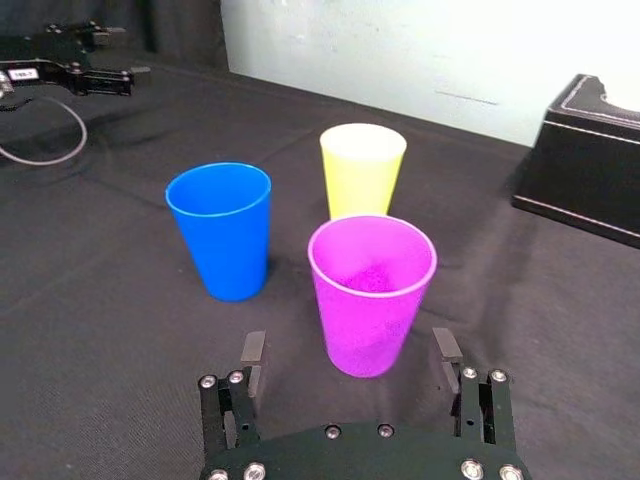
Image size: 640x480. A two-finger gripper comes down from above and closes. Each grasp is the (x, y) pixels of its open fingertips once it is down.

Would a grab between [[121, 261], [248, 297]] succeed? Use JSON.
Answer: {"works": false, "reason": "misses"}

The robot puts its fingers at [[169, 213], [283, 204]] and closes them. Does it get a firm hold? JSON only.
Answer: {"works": true}

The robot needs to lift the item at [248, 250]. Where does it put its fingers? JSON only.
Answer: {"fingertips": [[159, 237], [288, 216]]}

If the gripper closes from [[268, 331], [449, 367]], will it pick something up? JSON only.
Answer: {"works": false, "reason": "slips"}

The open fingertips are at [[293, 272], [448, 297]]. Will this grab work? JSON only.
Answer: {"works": true}

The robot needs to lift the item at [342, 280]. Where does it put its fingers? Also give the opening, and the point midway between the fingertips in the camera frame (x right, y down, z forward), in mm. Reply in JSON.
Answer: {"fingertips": [[291, 281], [446, 300]], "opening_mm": 84, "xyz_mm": [24, 24, 215]}

